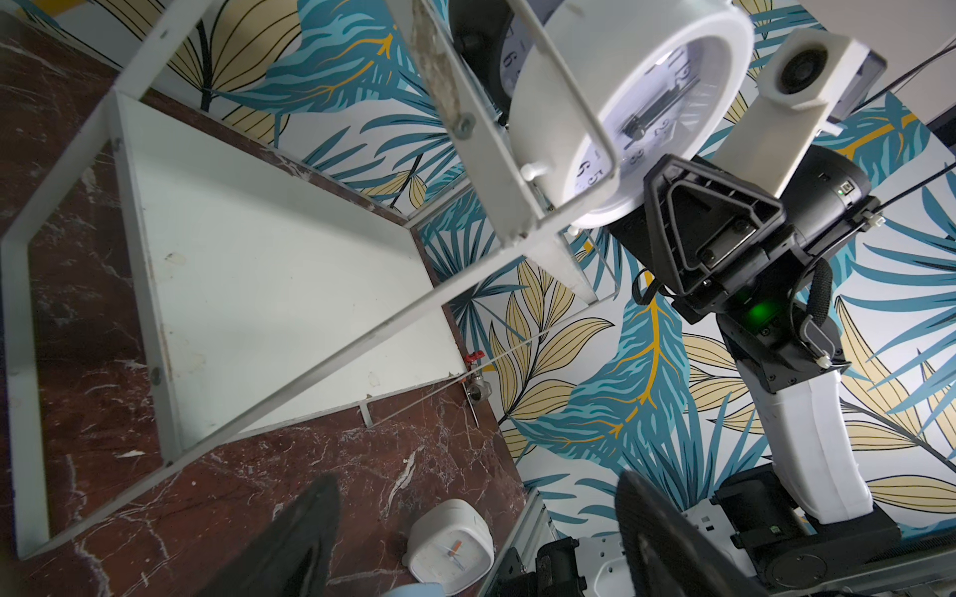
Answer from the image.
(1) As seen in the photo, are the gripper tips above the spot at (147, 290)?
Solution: No.
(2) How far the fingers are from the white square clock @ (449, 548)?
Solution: About 38.3 cm.
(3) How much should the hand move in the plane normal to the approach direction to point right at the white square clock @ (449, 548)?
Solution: 3.3 cm to the left, 34.3 cm down.
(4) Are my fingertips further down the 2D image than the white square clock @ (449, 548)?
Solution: No.
